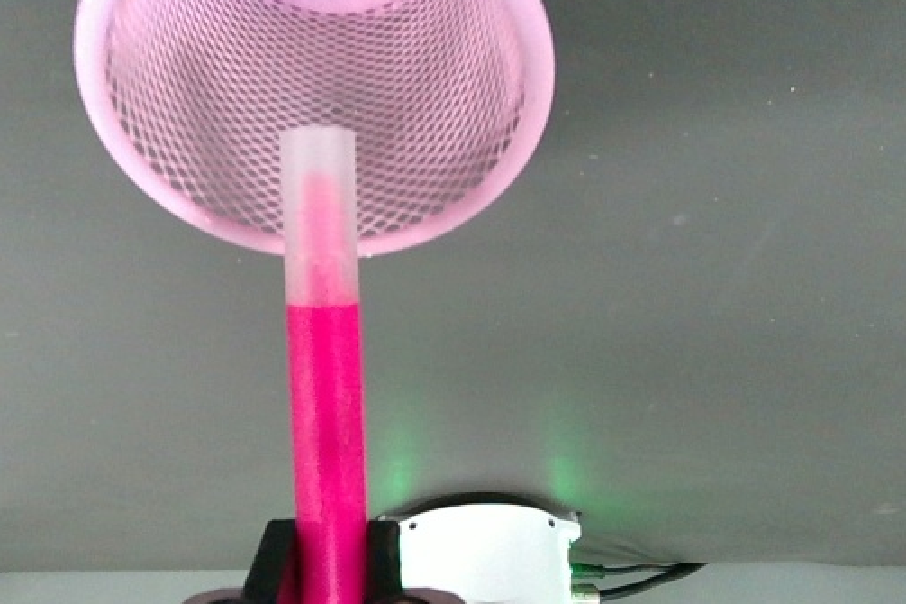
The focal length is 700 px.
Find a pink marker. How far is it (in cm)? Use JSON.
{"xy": [328, 428], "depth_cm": 14.3}
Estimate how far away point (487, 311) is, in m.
0.366
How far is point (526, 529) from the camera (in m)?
0.590
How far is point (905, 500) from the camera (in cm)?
61.4
